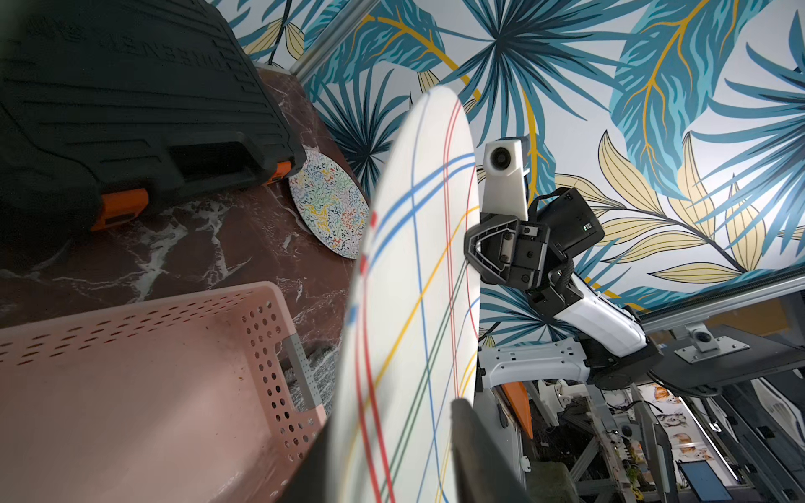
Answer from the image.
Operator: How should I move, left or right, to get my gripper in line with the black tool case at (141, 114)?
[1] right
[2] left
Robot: 2
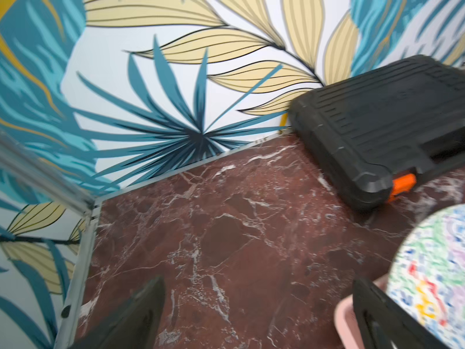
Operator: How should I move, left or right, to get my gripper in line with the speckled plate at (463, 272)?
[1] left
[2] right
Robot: 2
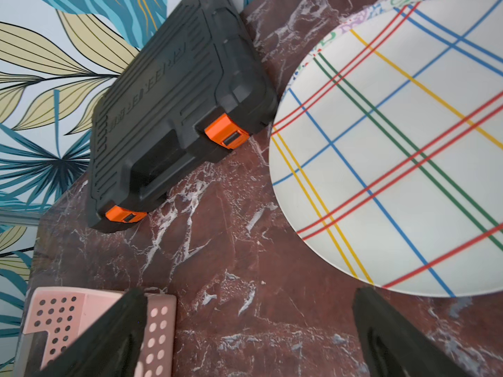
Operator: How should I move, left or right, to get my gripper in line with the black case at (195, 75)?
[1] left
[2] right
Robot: 1
